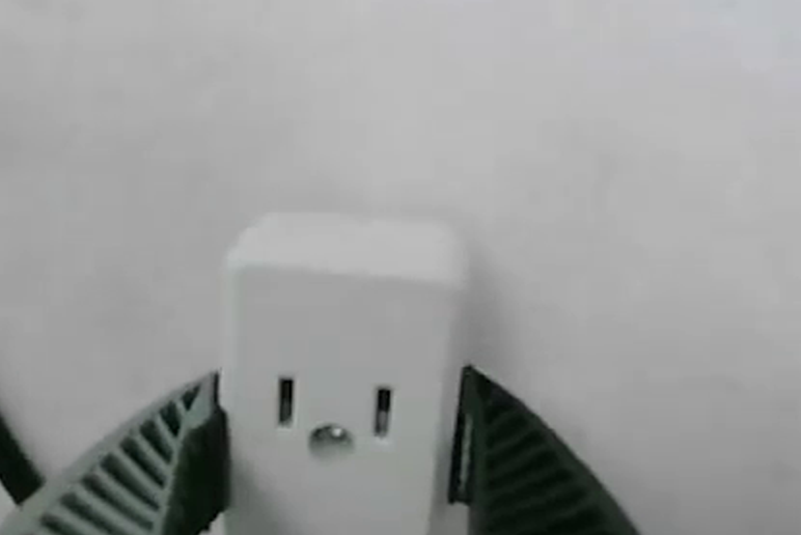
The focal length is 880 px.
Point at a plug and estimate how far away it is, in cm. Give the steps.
Pixel: (344, 306)
Edge pixels: (228, 418), (450, 429)
Apparent span = √((450 - 228)² + (429 - 418)²) = 222 px
Real span ≈ 2.9 cm
Distance = focal length · real span / apparent span = 880 · 2.9 / 222 = 11.5 cm
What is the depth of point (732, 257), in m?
0.121
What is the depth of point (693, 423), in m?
0.130
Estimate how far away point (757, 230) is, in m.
0.119
